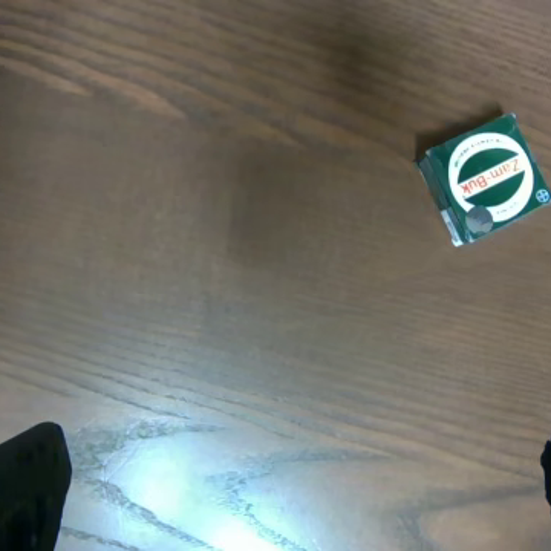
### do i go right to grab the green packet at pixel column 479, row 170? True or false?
True.

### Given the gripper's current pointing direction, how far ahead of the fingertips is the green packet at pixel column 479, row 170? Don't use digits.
Twenty-three centimetres.

